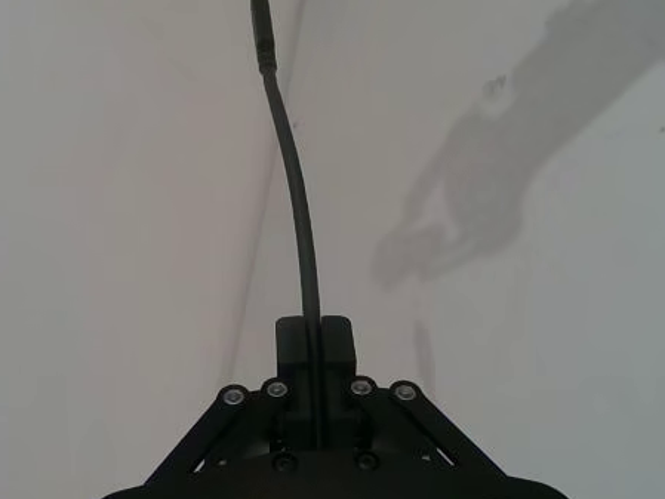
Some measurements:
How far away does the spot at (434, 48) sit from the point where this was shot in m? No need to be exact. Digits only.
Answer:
0.54
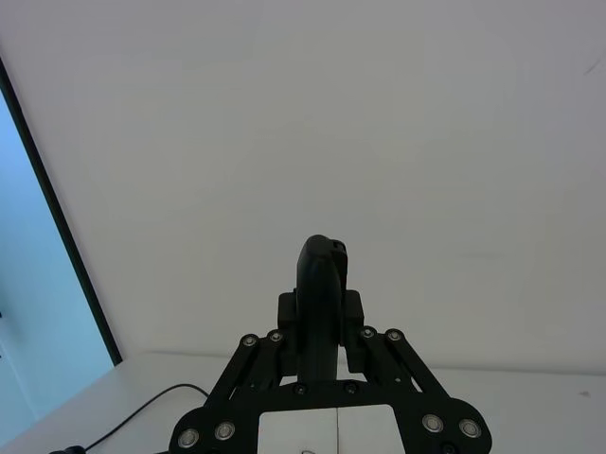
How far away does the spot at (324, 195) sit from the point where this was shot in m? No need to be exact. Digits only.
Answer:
0.56
